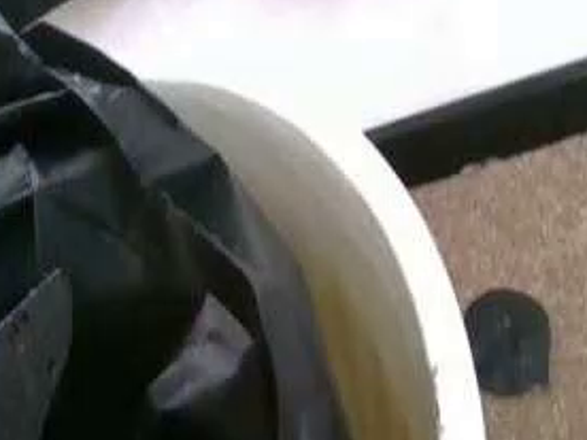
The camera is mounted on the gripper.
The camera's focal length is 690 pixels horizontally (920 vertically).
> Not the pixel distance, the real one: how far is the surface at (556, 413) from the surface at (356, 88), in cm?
21
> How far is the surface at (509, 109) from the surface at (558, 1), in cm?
7
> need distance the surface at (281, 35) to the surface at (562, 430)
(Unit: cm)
26
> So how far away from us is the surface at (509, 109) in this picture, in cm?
51
